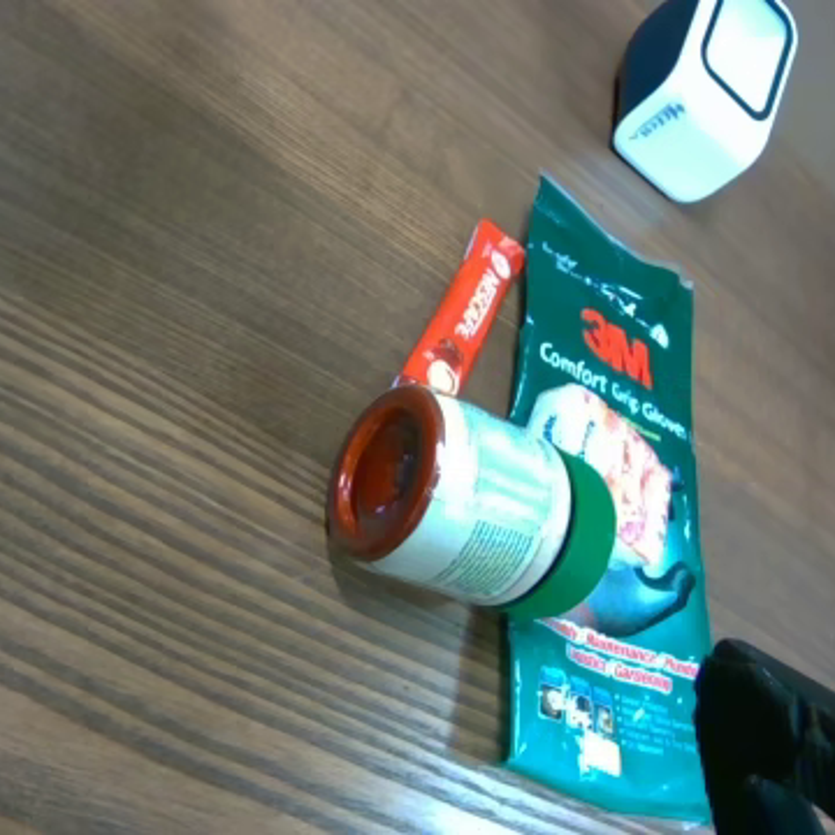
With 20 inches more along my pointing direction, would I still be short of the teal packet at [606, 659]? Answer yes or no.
no
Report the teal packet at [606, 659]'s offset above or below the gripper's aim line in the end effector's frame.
6.3 inches down
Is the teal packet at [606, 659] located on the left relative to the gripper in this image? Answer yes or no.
no
